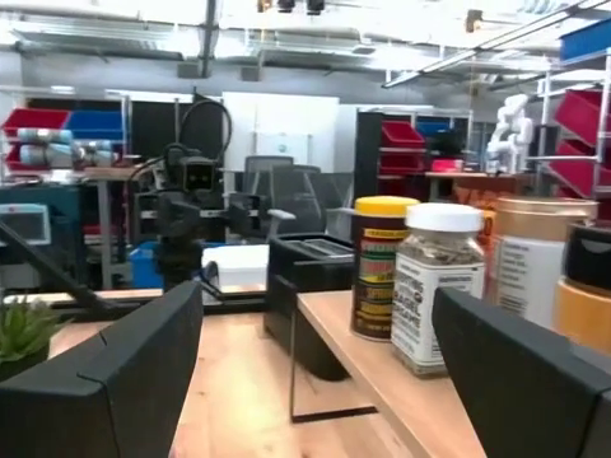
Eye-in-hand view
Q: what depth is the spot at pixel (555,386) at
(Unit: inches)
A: 2.7 in
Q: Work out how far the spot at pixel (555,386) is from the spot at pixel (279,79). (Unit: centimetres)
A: 552.1 cm
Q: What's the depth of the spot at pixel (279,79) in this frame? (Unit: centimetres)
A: 523.2 cm
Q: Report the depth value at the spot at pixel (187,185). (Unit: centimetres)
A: 59.1 cm
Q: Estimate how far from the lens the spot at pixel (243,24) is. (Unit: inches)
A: 178.0 in
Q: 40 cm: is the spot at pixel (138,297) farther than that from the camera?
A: yes
